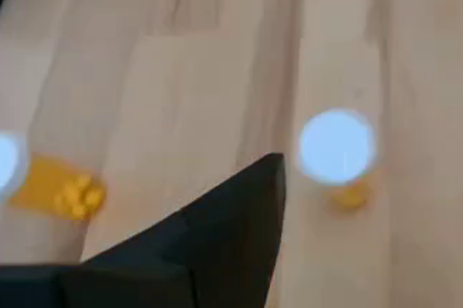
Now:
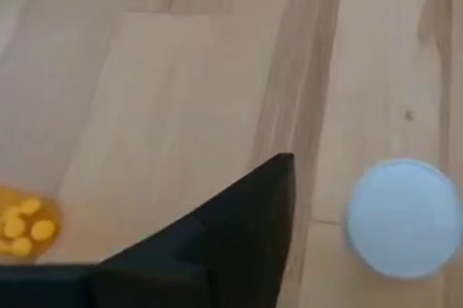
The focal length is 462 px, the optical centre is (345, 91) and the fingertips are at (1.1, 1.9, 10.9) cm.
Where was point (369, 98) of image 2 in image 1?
[329, 85]
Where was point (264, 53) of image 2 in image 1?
[247, 59]
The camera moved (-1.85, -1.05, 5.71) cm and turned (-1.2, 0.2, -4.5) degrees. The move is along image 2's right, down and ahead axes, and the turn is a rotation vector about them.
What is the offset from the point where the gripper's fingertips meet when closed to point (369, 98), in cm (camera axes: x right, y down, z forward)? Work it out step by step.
Same point in image 1: (329, 85)
Lens distortion: small
Corrected for the turn = (329, 85) rotated by (1.2, -0.2, 4.5) degrees = (328, 74)
Shift in x = 328 - 369 = -41 px
Pixels from centre = 328 - 345 = -17 px
Depth = (focal length * move right - pixels from centre * move ahead) / shift = (462 * (-1.85) - (-17) * 5.71) / (-41) = (-854.7 - (-97.07)) / (-41) = -757.63 / (-41) = 18.5 cm
Right of the camera = (x - centre x) * depth / focal length = (369 - 345) * 18.5 / 462 = 1.0 cm
Down from the camera = (y - centre y) * depth / focal length = (98 - 91) * 18.5 / 462 = 0.3 cm
Offset = (right, down, depth) - fingertips = (1.0, 0.3, 18.5) - (1.1, 1.9, 10.9) = (-0.1, -1.6, 7.6) cm
Would the fingertips close on that exact spot? no
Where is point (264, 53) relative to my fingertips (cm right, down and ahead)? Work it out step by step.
Same point in image 1: (247, 59)
Lens distortion: small
Corrected for the turn = (247, 59) rotated by (1.2, -0.2, 4.5) degrees = (248, 42)
Shift in x = 248 - 264 = -16 px
Pixels from centre = 248 - 345 = -97 px
Depth = (focal length * move right - pixels from centre * move ahead) / shift = (462 * (-1.85) - (-97) * 5.71) / (-16) = (-854.7 - (-553.87)) / (-16) = -300.83 / (-16) = 18.8 cm
Right of the camera = (x - centre x) * depth / focal length = (264 - 345) * 18.8 / 462 = -3.3 cm
Down from the camera = (y - centre y) * depth / focal length = (53 - 91) * 18.8 / 462 = -1.5 cm
Offset = (right, down, depth) - fingertips = (-3.3, -1.5, 18.8) - (1.1, 1.9, 10.9) = (-4.4, -3.4, 7.9) cm
Would the fingertips close on that exact spot? no
